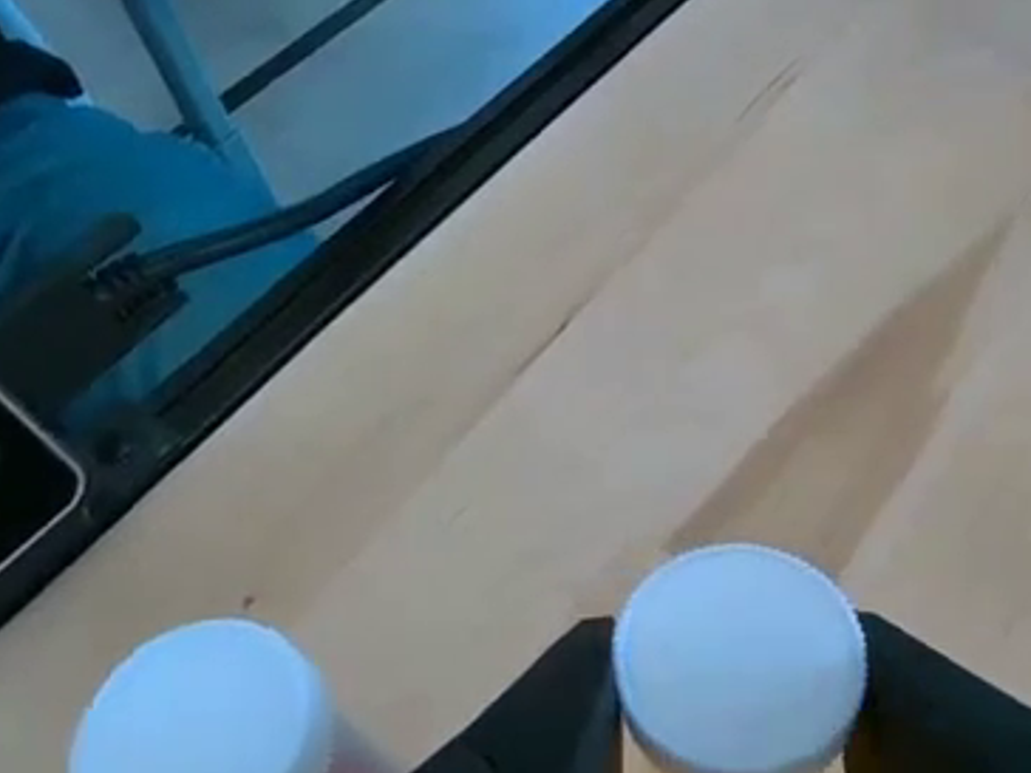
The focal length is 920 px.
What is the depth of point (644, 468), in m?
0.183
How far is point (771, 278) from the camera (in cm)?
20.9
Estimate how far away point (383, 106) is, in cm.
158.8
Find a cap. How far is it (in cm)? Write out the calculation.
Position in the image: (735, 635)
Edge pixels: (616, 668), (865, 668)
Apparent size = 865 - 616 = 249 px
Physical size ~ 2.5 cm
Distance = focal length * physical size / apparent size = 920 * 2.5 / 249 = 9.2 cm
